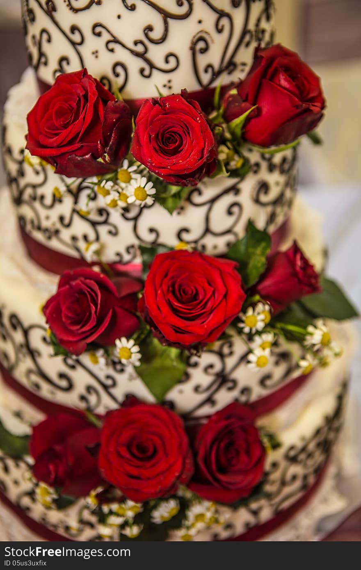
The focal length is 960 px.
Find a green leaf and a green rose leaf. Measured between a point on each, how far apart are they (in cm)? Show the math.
Green leaf: pixel (161, 366), depth: about 62.5 cm
Green rose leaf: pixel (251, 254), depth: about 63.0 cm
Offset in the image plane: about 9.5 cm
Depth offset = 63.0 - 62.5 = 0.5 cm
Total distance = sqrt(offset in the image plane^2 + depth offset^2) = sqrt(9.5^2 + 0.5^2) = 9.5 cm
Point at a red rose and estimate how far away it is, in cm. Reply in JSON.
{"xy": [80, 127], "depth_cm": 57.2}
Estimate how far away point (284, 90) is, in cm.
59.1
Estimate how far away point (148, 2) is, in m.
0.581
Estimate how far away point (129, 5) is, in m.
0.581
